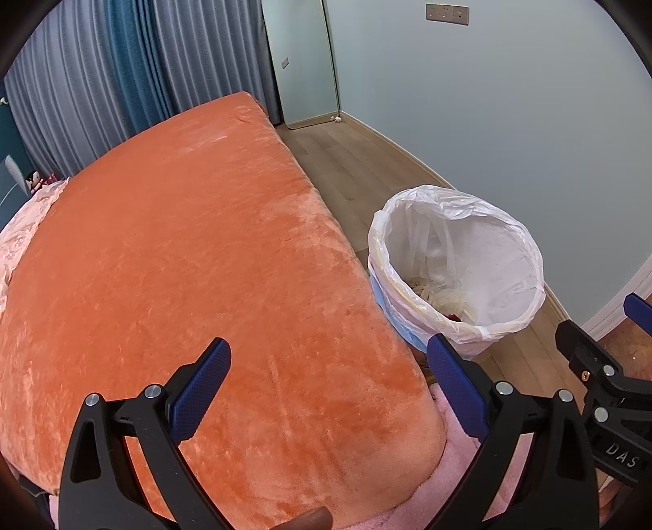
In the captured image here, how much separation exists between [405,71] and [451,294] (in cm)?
121.6

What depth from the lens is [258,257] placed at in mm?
341

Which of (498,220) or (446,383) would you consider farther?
(498,220)

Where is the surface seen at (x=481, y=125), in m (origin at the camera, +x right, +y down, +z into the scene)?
(0.628, -0.567, 0.763)

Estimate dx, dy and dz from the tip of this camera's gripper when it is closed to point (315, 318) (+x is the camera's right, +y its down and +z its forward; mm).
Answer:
(-12, 24, 145)

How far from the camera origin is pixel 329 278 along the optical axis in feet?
1.018

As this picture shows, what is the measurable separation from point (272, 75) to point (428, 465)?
2.201 m

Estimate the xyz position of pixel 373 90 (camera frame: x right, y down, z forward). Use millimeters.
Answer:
(304, -1133, 1327)

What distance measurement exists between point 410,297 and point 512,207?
90.4 cm

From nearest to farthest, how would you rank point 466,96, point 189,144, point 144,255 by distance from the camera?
point 144,255 < point 189,144 < point 466,96

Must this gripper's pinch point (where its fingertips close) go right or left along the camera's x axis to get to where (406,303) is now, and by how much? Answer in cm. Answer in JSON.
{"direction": "right", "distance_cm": 8.1}

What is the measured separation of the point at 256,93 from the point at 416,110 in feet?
4.006

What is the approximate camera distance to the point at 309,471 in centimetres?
17.2

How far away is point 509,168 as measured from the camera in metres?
0.732

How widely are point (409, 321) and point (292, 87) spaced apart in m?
2.065

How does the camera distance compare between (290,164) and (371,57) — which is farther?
(371,57)

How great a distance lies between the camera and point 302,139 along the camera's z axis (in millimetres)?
1678

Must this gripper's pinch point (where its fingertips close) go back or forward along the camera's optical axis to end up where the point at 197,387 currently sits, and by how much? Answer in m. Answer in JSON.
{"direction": "back", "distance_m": 0.057}

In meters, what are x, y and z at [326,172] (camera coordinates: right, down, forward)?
(0.000, -0.521, 1.352)

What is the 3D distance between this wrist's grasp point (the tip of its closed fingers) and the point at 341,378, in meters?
0.126

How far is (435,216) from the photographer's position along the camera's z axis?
1.204 feet

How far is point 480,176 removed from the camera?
0.901 metres

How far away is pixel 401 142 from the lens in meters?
1.332

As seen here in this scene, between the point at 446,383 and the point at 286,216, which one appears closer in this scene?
the point at 446,383

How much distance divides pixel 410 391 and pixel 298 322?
141mm

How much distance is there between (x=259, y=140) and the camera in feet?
1.993

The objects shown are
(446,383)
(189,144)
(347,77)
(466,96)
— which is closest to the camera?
(446,383)
